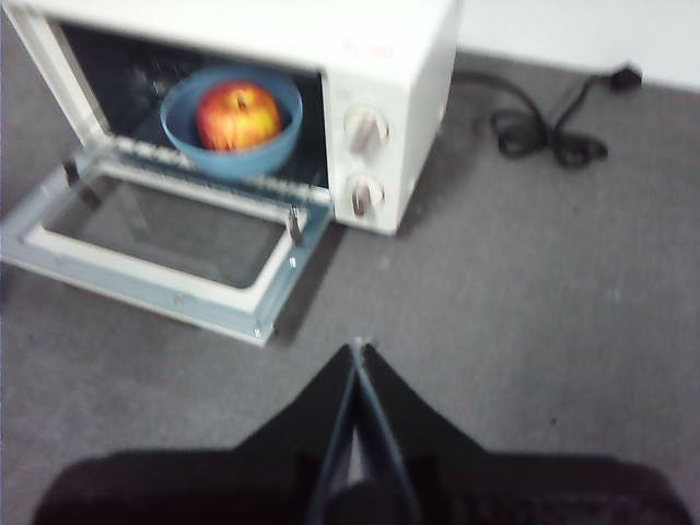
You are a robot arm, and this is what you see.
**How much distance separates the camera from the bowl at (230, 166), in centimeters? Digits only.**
41.2

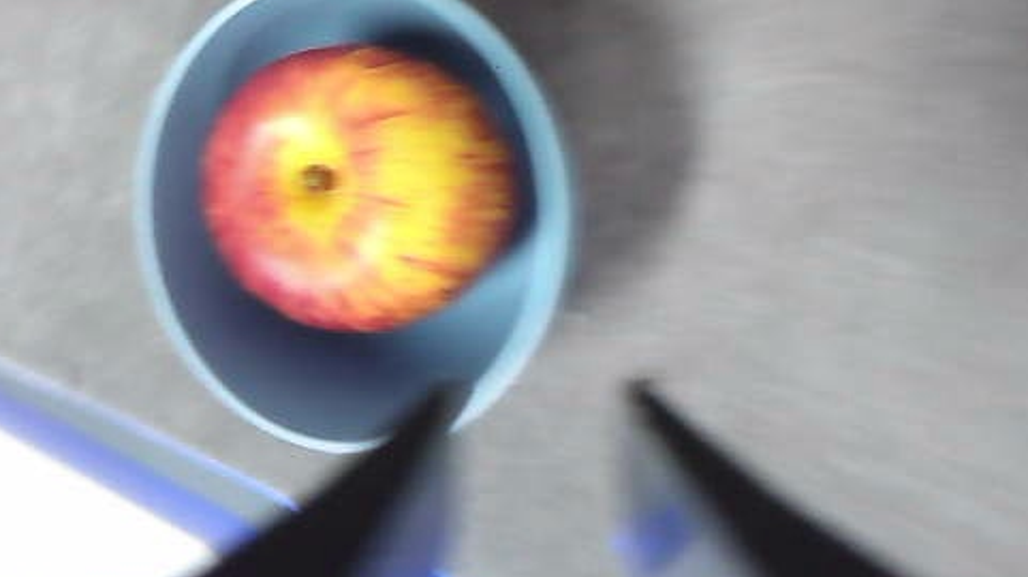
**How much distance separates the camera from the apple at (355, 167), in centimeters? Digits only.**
22.6

